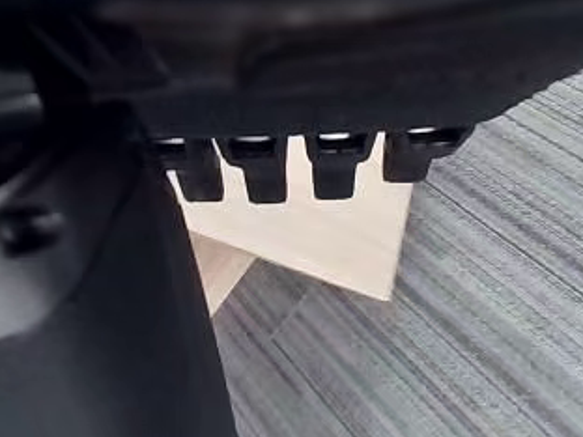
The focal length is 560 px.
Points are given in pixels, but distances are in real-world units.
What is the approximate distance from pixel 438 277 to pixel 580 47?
689 millimetres

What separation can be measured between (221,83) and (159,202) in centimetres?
1.5

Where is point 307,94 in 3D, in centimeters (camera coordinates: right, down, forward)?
(0.2, -1.4, 6.6)

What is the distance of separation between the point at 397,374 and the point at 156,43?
71.1 cm

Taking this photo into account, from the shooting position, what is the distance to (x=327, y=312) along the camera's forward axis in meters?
0.795

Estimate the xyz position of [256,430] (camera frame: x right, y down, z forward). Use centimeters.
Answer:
(-5.0, 31.3, 80.6)

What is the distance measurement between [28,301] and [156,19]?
27mm

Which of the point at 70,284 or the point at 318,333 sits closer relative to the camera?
the point at 70,284

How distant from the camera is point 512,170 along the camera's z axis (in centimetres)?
71.1

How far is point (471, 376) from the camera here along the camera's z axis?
665 mm

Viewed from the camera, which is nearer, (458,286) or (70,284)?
(70,284)

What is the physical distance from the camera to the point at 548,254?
660 mm

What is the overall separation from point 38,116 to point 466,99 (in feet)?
0.160

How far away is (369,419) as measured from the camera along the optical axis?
719mm

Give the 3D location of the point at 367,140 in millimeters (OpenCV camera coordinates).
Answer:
(14, -14, 107)

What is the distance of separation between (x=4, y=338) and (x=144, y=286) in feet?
0.049

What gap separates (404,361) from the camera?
715mm

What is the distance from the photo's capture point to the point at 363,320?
2.500 ft

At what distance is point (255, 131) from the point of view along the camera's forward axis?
0.248 feet

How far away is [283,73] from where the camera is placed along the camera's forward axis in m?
0.061
